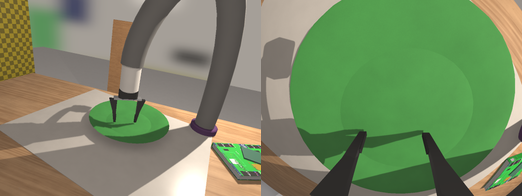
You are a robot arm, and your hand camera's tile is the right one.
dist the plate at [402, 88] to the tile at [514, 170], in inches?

14.9

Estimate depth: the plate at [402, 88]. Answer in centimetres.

12.0

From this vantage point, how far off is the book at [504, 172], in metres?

0.181

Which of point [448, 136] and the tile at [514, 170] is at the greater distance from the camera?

tile at [514, 170]

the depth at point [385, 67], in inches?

4.4

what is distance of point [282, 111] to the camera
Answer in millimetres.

139

